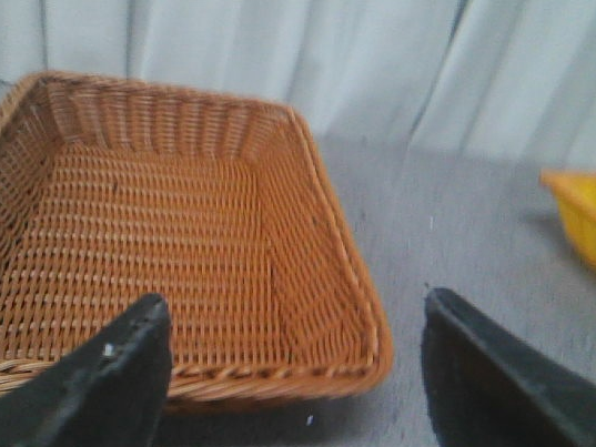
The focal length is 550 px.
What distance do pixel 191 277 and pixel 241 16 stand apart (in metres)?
0.310

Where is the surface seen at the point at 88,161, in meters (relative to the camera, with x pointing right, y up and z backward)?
(-0.172, 0.051, -0.448)

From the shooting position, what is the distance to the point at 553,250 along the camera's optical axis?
0.534 m

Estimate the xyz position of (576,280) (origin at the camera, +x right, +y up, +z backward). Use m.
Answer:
(0.248, -0.050, -0.495)

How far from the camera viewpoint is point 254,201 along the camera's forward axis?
0.457 m

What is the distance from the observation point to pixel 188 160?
48.6 centimetres

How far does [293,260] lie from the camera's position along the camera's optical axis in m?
0.372

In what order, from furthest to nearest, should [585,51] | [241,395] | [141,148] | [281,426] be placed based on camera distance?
[585,51], [141,148], [281,426], [241,395]

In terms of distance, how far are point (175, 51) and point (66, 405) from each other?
0.541m

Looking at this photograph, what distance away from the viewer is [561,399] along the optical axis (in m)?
0.073

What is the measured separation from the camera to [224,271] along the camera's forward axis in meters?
0.375

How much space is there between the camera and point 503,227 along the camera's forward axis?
55.0 cm

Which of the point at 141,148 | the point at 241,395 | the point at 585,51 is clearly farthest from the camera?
the point at 585,51

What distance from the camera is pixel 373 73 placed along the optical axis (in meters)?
0.602

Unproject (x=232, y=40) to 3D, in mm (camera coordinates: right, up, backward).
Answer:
(-68, 190, -562)

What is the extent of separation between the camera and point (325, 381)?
9.79 inches

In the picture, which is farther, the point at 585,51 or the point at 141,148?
the point at 585,51

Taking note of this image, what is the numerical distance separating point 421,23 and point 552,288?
30.2cm

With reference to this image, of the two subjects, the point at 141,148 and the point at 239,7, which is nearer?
the point at 141,148

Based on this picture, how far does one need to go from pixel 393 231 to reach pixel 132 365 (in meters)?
0.422

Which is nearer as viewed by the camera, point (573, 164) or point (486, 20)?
point (486, 20)

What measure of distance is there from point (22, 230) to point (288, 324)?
18.5 centimetres

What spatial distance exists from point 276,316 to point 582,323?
0.844 ft
